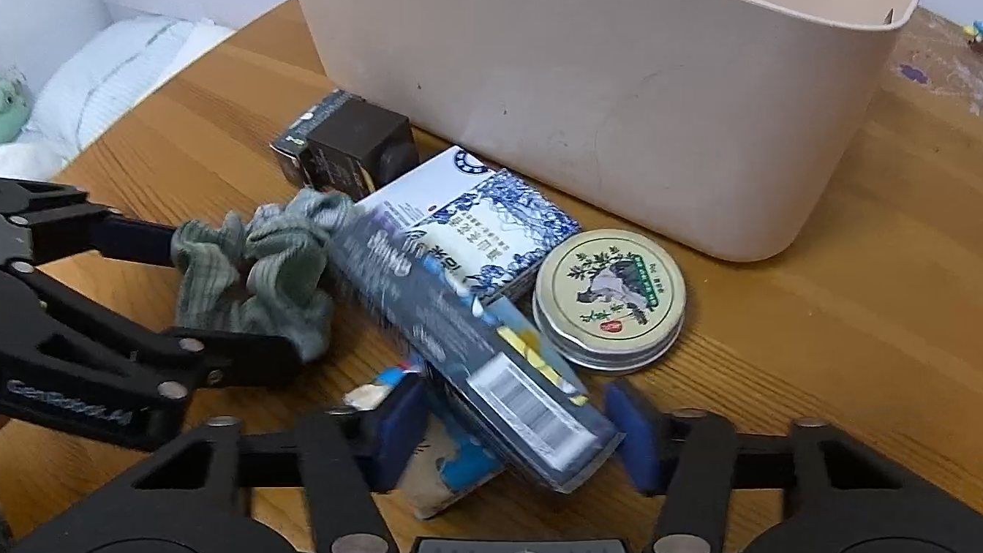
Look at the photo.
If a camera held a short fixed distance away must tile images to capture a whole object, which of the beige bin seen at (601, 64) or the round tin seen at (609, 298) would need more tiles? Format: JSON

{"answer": "the beige bin"}

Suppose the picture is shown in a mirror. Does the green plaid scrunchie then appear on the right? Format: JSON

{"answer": "yes"}

